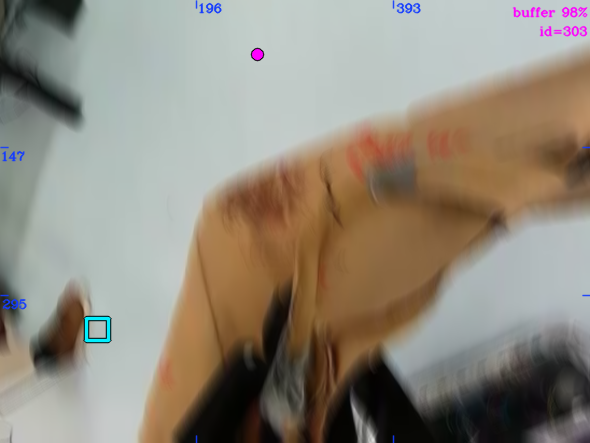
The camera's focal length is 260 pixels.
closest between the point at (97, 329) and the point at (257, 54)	the point at (257, 54)
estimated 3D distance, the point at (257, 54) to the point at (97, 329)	41.8 inches
